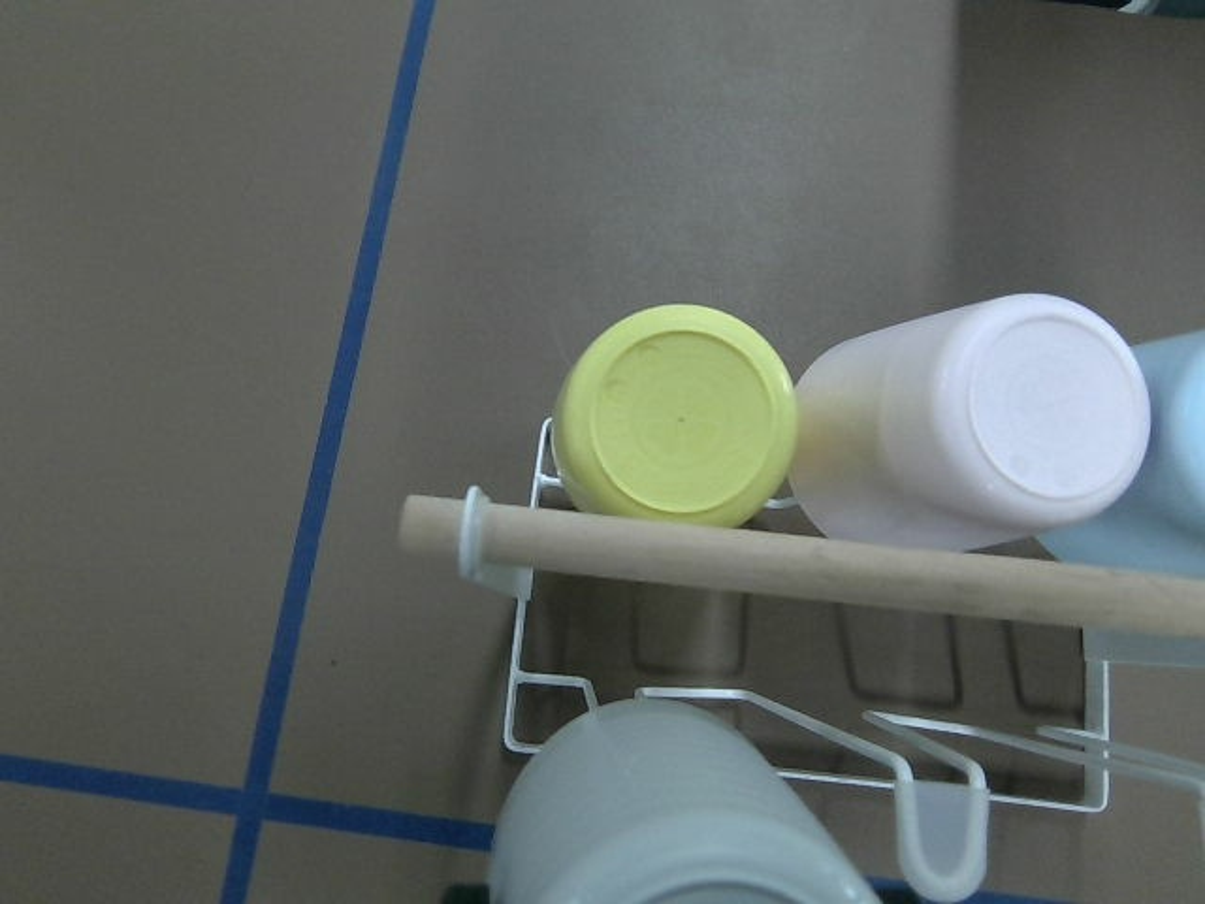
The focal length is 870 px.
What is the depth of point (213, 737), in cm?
34.4
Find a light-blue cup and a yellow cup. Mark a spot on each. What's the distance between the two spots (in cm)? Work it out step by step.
Light-blue cup: pixel (1153, 532), depth ≈ 22.6 cm
Yellow cup: pixel (674, 405), depth ≈ 20.9 cm
Offset across the image ≈ 13.0 cm
Depth offset = 22.6 − 20.9 = 1.7 cm
Distance = √(offset across the image² + depth offset²) = √(13.0² + 1.7²) = 13.1 cm
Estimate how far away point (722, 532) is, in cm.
19.0
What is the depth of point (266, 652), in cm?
35.1
